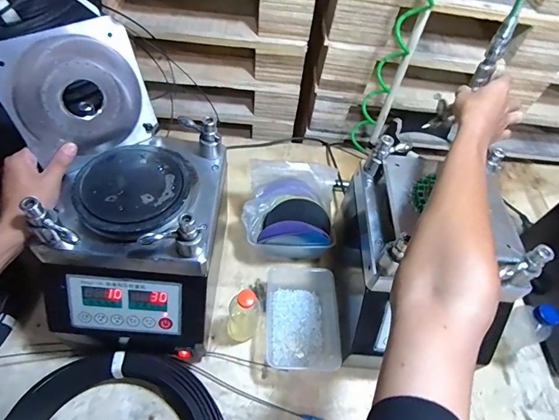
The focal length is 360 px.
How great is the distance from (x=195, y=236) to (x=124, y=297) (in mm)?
157

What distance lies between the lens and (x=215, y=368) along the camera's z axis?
0.600 metres

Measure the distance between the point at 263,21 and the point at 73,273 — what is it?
65.7 cm

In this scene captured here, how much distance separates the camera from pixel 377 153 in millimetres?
548

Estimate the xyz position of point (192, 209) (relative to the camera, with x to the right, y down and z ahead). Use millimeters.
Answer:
(-119, 0, 488)

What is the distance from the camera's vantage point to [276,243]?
672 mm

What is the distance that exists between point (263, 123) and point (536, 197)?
75.6 cm

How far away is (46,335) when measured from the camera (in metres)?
0.613

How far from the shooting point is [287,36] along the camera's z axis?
84.0 cm

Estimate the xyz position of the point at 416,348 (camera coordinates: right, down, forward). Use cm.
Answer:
(9.7, 9.8, 25.2)

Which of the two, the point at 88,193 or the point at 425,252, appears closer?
the point at 425,252

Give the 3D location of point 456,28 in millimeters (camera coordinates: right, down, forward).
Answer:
(443, -452, 889)

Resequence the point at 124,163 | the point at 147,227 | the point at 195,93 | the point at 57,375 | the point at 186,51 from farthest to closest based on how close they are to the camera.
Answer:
1. the point at 195,93
2. the point at 186,51
3. the point at 57,375
4. the point at 124,163
5. the point at 147,227

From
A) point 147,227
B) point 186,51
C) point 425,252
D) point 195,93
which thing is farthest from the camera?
point 195,93

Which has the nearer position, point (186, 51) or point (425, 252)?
point (425, 252)

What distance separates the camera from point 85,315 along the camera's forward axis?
1.648 feet

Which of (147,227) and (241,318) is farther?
(241,318)

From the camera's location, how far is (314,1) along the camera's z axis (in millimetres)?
775

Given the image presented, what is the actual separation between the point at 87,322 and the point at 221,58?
2.407 feet

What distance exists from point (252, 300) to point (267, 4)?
2.084ft

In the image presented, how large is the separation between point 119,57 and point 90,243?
0.834 feet

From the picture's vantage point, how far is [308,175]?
2.372 feet

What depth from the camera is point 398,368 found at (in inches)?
9.73
